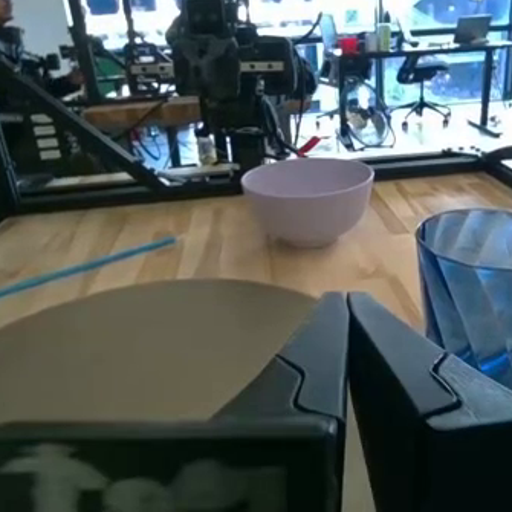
Moving the cup the least distance sideways to touch a side border, which border, right or left, would it touch?
=> Right.
Which way, right or left, should you tell someone standing in front of the camera and facing it to turn so the cup is straight ahead?
=> Left.
